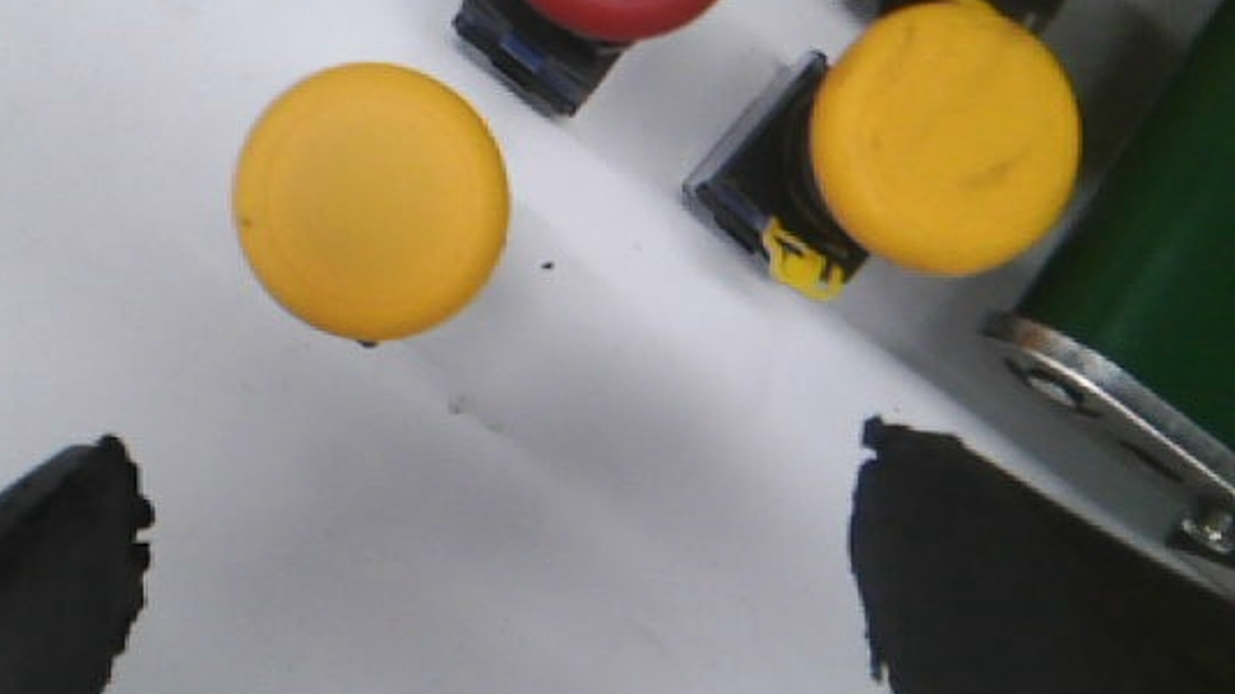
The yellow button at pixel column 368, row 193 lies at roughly 15.5cm from the camera.
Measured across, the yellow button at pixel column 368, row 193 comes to 3.7cm.
